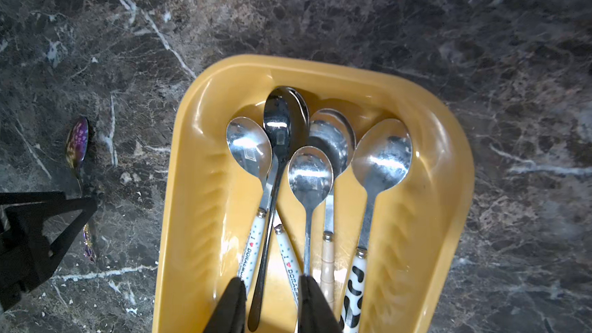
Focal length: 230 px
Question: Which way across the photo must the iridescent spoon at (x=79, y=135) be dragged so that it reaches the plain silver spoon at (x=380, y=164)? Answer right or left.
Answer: right

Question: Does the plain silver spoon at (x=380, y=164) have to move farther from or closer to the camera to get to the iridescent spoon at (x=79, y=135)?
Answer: farther

